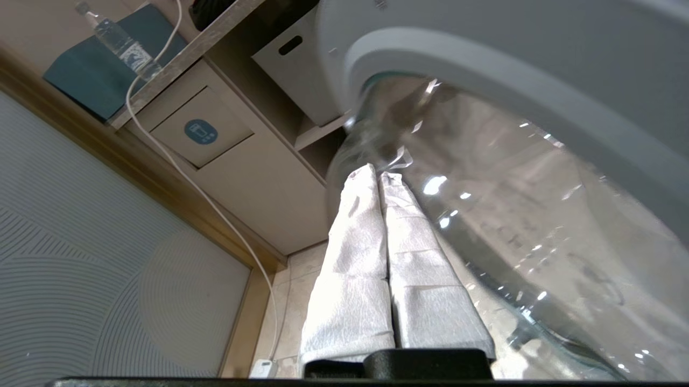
1. How far back from the lens is the spot at (303, 219)?
A. 1.35 m B. 0.36 m C. 0.70 m
A
2. What's the camera depth reading for the spot at (53, 351)?
A. 0.85 m B. 0.41 m C. 1.79 m
A
3. How far do you reckon the spot at (248, 242) is from the spot at (228, 198)?
A. 0.11 m B. 0.23 m C. 1.06 m D. 0.49 m
B
4. What's the distance from my viewpoint to the spot at (134, 137)?
A. 1.13 m B. 0.52 m
A
5. How far does the camera sit from the spot at (274, 167)?
A. 0.74 m B. 1.84 m C. 1.17 m D. 2.89 m
C
